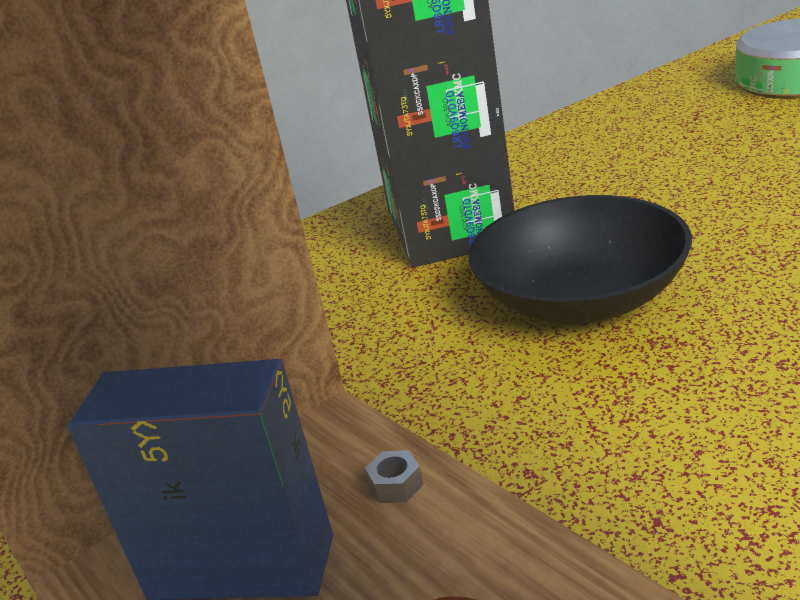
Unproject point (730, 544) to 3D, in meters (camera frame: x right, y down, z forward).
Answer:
(0.117, 0.087, 0.327)

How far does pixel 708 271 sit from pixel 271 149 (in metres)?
0.246

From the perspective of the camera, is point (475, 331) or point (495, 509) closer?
point (495, 509)

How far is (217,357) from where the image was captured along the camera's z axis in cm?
38.2

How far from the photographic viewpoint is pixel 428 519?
1.150 feet

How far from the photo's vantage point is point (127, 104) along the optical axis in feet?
1.070

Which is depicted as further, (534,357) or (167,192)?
(534,357)

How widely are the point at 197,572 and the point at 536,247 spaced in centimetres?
26.9

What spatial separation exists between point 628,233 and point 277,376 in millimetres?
265

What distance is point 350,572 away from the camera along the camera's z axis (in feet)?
1.097

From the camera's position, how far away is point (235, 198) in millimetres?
365

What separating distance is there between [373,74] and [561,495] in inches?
9.61

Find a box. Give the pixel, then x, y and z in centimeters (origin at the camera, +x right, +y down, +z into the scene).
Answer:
[207, 480], at (-6.3, 5.9, 30.3)

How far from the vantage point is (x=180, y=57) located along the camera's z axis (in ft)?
1.094

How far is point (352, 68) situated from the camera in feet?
2.818

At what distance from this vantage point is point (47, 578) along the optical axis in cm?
35.9

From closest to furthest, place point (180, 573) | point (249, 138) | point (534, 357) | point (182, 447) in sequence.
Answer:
point (182, 447), point (180, 573), point (249, 138), point (534, 357)

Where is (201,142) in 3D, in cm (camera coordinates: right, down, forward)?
(-7.5, -6.0, 34.9)
